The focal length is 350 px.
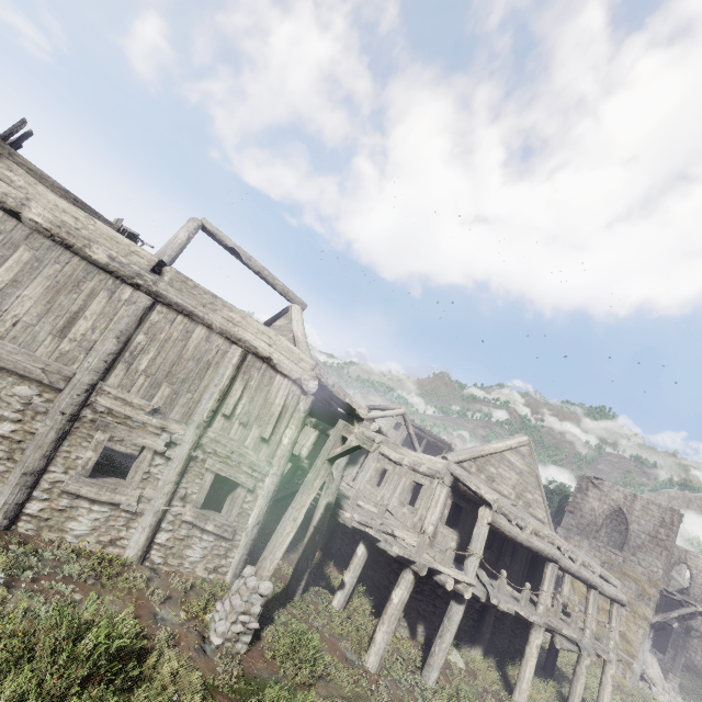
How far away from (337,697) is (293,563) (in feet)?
18.6

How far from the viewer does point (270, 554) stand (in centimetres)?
723

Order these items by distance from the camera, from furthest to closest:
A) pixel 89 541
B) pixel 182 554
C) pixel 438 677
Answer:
pixel 438 677 > pixel 182 554 > pixel 89 541

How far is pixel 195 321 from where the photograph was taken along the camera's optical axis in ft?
27.4

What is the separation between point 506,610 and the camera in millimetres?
11281

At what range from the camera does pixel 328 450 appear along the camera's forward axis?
7785mm

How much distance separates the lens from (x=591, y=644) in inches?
561

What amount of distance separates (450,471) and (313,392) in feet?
22.7

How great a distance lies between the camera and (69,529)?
6961mm

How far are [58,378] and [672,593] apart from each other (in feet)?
112

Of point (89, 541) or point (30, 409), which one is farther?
point (89, 541)

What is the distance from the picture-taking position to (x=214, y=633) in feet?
21.9

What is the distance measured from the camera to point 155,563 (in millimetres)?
7793

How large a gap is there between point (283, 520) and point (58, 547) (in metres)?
4.23

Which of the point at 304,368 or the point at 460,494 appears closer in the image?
the point at 304,368

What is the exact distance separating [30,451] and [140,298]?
350 centimetres

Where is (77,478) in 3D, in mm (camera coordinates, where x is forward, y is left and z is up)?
(6965, 5430, -2536)

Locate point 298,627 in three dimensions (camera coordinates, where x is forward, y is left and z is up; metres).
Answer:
(8.59, 1.28, -6.78)

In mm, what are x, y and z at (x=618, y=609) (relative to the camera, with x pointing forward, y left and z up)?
(16016, -12187, -11786)

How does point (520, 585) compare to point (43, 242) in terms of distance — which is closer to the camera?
point (43, 242)

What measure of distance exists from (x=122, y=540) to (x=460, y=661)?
12.1 m

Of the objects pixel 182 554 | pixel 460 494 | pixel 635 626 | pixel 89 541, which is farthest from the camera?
pixel 635 626

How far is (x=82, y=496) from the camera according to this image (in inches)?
279
